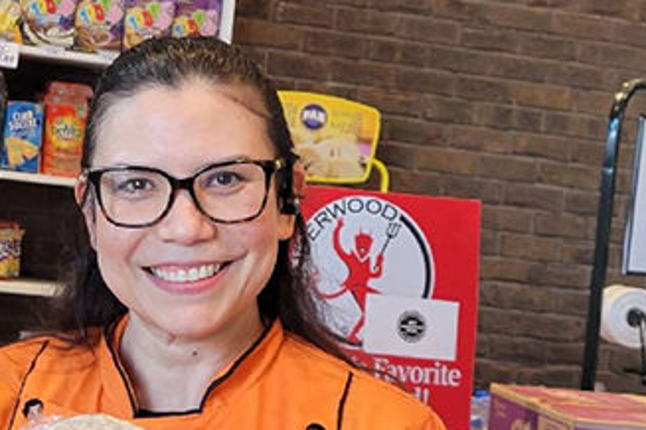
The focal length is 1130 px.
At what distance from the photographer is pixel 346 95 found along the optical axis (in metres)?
4.66

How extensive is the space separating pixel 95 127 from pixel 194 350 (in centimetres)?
31

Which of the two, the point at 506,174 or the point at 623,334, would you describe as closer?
the point at 623,334

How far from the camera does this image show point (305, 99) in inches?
170

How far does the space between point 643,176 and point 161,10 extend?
5.81ft

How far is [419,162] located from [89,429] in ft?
12.1

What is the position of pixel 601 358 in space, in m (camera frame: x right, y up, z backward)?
(1.20, -0.62, -5.01)

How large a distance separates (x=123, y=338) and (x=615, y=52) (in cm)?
395

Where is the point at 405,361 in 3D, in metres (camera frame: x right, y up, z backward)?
(0.19, -0.34, -2.64)

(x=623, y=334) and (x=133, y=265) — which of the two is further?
(x=623, y=334)

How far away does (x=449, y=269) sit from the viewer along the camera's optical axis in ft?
8.90

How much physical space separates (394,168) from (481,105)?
48cm

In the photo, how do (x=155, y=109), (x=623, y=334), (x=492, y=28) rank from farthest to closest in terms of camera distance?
(x=492, y=28) > (x=623, y=334) > (x=155, y=109)

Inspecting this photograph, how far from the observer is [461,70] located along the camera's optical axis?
4.82m

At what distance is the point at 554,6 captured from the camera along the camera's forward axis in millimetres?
4944

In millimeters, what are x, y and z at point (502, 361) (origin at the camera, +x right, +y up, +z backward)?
(754, -620, -4849)

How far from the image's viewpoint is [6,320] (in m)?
4.21

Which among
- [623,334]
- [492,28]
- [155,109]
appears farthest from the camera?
[492,28]

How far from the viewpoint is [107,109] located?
55.3 inches

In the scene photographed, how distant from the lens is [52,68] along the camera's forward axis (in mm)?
4229

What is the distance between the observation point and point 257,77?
145 centimetres

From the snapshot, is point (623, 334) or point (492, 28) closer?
point (623, 334)

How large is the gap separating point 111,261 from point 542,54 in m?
3.82
